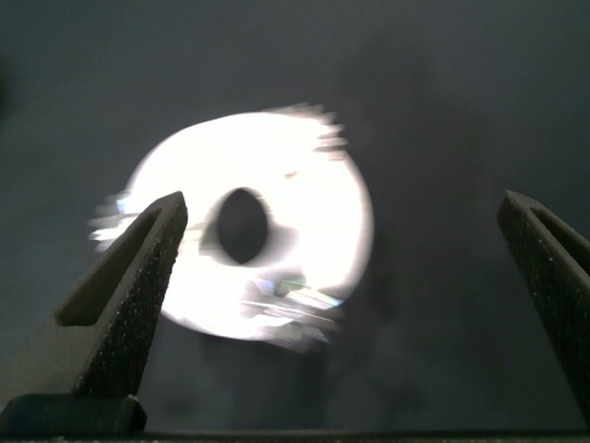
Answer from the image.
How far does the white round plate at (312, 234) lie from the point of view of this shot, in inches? 9.9 in.
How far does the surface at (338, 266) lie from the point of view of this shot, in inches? 10.1 in.
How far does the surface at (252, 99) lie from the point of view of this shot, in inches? 10.2 in.
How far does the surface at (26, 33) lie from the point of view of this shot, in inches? 9.9 in.
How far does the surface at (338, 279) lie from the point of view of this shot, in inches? 10.1 in.
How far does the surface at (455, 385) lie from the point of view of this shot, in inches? 10.4 in.
